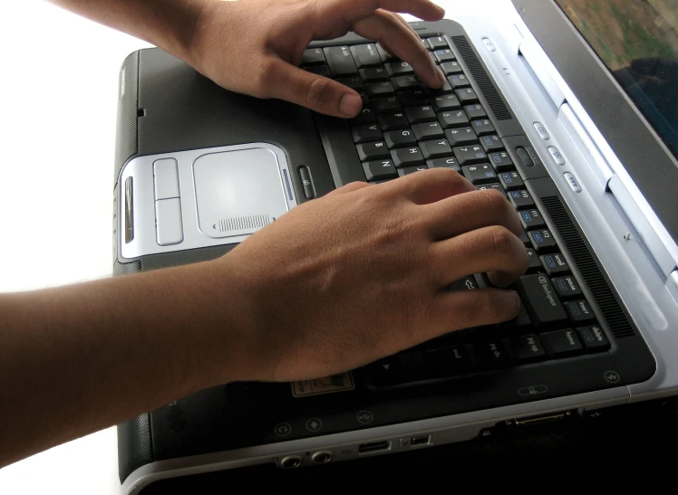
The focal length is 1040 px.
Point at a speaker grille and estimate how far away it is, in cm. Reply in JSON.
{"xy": [589, 269], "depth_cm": 62.4}
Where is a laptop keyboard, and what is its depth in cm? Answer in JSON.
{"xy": [484, 161], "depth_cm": 67.8}
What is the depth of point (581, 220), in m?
0.66
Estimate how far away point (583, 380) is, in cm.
57.1
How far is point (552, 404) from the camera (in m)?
0.56
